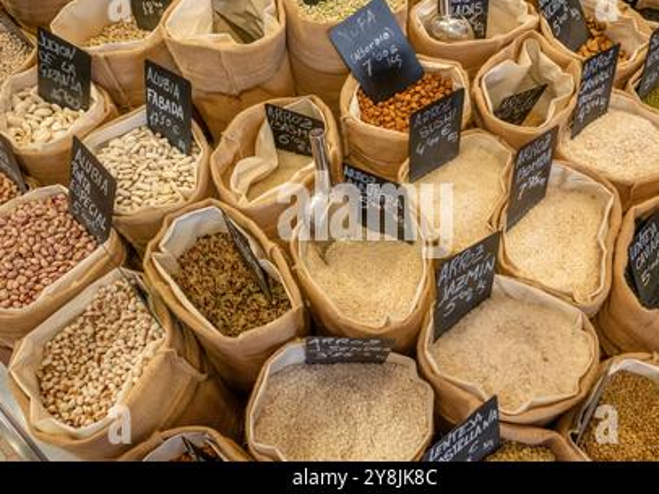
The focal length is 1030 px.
From the image, the width of the black price tag at (377, 51) is estimated at 0.1 m.
The sack of dried legume at (116, 374) appears at a camera distance of 1.2 m.
The burlap sack at (143, 398) measures 0.3 m across.
The sack of dried legume at (116, 374) is approximately 0.3 m in width.
